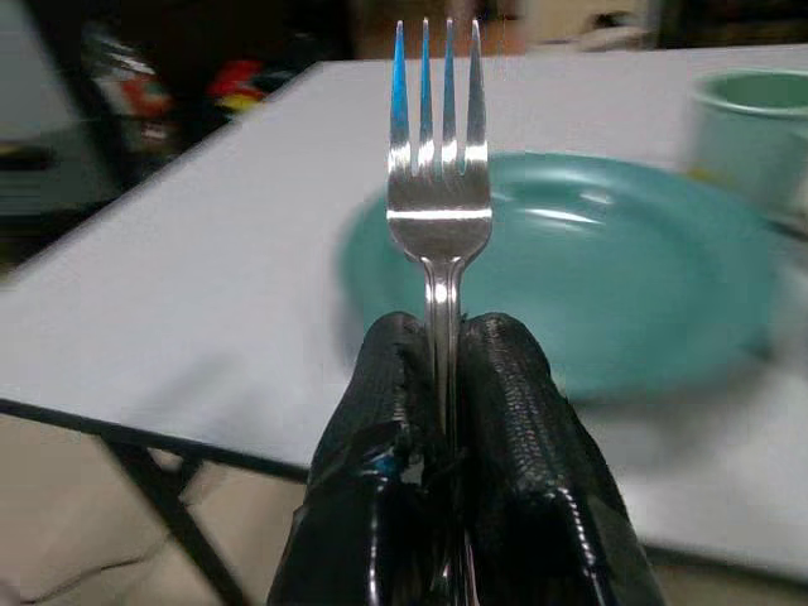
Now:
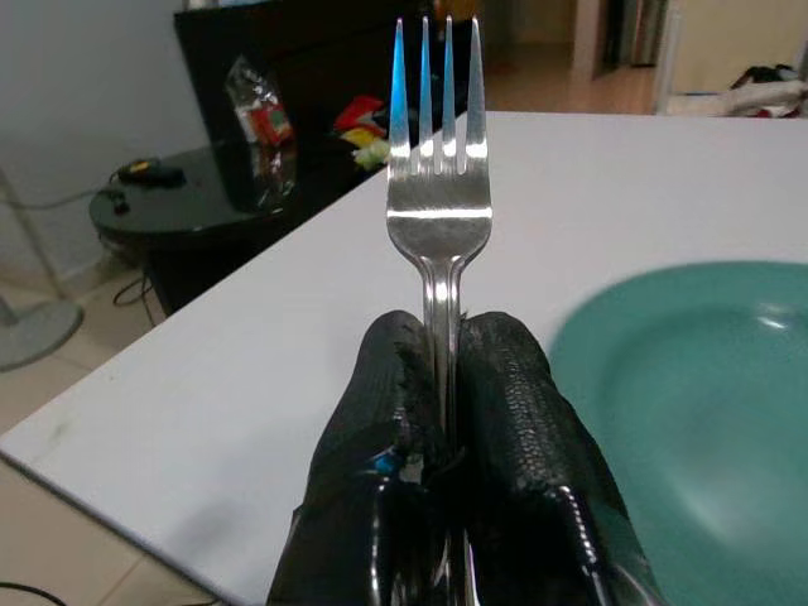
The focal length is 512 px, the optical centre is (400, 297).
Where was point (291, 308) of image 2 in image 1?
[160, 240]
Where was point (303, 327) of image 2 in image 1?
[171, 252]
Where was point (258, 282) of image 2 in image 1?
[129, 224]
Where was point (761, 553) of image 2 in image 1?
hidden
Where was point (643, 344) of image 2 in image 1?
hidden
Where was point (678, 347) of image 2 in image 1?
hidden
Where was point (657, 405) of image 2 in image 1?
hidden
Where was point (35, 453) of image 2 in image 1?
out of view
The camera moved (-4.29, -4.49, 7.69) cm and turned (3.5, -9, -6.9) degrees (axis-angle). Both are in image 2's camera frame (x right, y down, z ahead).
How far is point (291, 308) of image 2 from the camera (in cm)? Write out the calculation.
In image 1: (160, 240)
Lens distortion: small
Corrected for the turn = (160, 240) rotated by (-3.5, 9, 6.9) degrees = (259, 252)
Disparity in y = 252 - 308 = -56 px
Pixels from centre = 252 - 297 = -45 px
Depth = (focal length * move down - pixels from centre * move ahead) / disparity = (512 * (-4.49) - (-45) * 7.69) / (-56) = (-2298.88 - (-346.05)) / (-56) = -1952.83 / (-56) = 34.9 cm
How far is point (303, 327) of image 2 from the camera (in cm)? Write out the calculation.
In image 1: (171, 252)
Lens distortion: small
Corrected for the turn = (171, 252) rotated by (-3.5, 9, 6.9) degrees = (267, 264)
Disparity in y = 264 - 327 = -63 px
Pixels from centre = 264 - 297 = -33 px
Depth = (focal length * move down - pixels from centre * move ahead) / disparity = (512 * (-4.49) - (-33) * 7.69) / (-63) = (-2298.88 - (-253.77)) / (-63) = -2045.11 / (-63) = 32.5 cm
